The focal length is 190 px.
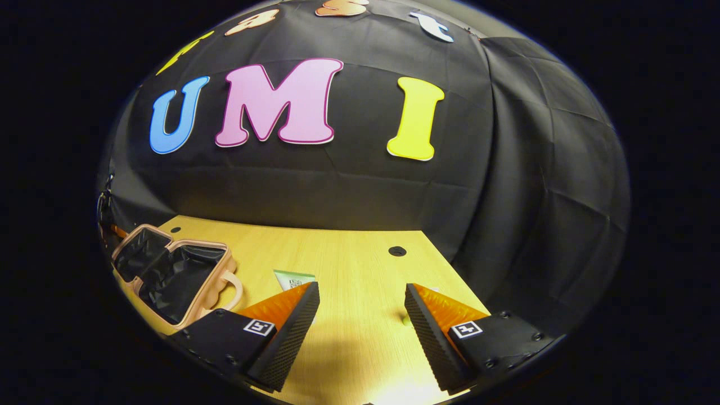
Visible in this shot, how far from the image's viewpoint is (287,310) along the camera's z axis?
9.1 centimetres

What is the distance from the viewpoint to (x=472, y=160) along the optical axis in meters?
0.565

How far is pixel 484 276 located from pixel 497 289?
0.108 metres

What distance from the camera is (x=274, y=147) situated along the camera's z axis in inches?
17.04

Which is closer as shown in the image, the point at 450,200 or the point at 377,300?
the point at 377,300

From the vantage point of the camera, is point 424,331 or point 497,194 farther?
point 497,194

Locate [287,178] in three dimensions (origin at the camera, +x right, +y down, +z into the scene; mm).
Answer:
(-215, -95, 488)

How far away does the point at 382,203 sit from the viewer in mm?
578

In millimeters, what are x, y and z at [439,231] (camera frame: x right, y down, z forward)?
(318, 111, 676)

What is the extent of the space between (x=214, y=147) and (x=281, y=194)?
29.8 cm

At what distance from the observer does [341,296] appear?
0.336m

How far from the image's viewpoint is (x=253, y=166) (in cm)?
45.0

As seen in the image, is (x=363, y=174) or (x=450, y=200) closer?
(x=363, y=174)

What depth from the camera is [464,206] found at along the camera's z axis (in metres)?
0.643

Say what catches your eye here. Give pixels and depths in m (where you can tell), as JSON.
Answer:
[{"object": "wooden table", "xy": [348, 252], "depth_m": 0.499}, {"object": "pink suitcase", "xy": [169, 270]}]

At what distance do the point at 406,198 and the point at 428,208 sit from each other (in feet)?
0.352

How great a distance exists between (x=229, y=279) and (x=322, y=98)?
1.793 ft

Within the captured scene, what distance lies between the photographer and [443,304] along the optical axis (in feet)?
0.318
